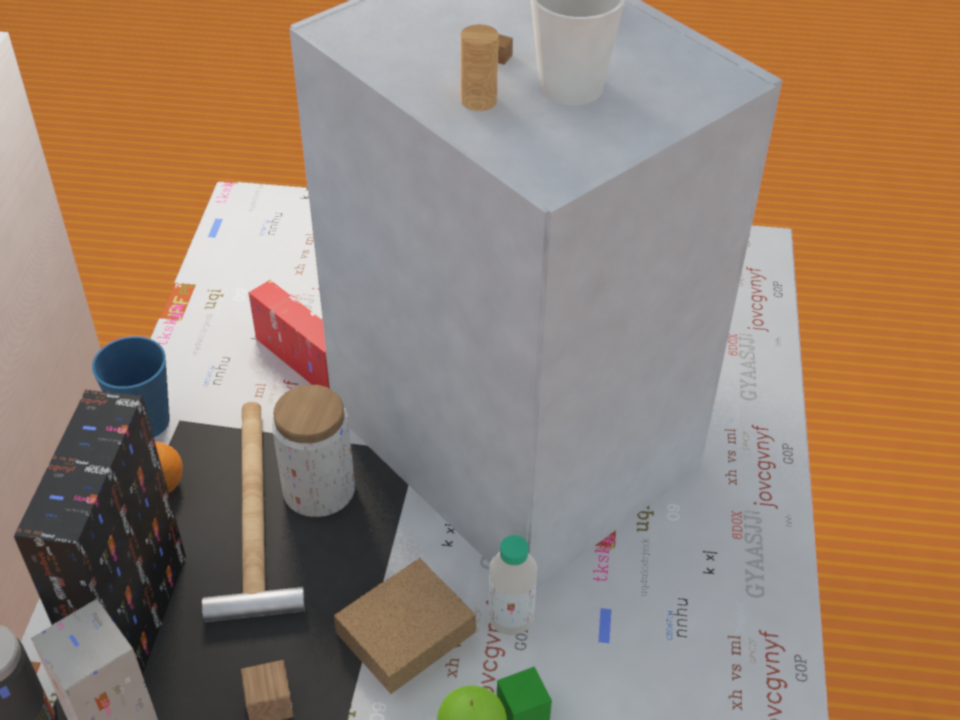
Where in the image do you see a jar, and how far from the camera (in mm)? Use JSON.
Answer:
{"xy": [313, 450], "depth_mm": 1422}

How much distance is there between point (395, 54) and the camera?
1.202m

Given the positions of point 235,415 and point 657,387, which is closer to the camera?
point 657,387

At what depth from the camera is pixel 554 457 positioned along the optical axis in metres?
1.293

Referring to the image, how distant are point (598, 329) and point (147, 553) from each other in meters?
0.536

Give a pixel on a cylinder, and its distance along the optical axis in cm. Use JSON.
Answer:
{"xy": [479, 67], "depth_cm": 110.6}

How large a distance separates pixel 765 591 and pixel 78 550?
0.756 meters

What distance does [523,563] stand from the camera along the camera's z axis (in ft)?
4.376

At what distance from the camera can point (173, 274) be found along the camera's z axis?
3082 mm

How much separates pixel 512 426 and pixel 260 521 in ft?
1.256

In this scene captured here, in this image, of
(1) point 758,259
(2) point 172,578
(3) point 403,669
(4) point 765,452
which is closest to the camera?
(3) point 403,669

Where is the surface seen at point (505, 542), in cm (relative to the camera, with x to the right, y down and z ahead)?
(2.7, 19.2, 133.3)

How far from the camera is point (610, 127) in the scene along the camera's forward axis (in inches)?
44.23

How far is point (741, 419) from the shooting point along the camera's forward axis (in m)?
1.629

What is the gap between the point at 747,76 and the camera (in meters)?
1.181

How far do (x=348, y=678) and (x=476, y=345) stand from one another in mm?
402

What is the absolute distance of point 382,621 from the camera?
137.3cm

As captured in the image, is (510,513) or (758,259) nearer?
(510,513)

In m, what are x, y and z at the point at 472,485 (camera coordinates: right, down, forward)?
(-0.008, 0.139, 1.406)
